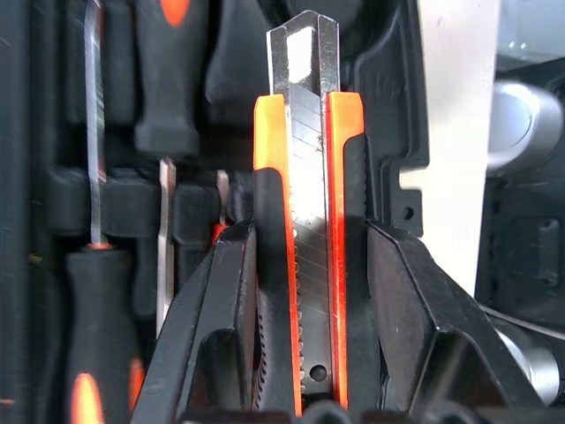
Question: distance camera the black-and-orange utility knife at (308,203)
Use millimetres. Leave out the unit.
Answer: 103

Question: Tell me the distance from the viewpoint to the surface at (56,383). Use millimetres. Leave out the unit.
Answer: 114

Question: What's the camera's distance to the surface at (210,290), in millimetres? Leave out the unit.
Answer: 69

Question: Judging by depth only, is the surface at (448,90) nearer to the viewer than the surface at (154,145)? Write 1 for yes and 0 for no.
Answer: 0

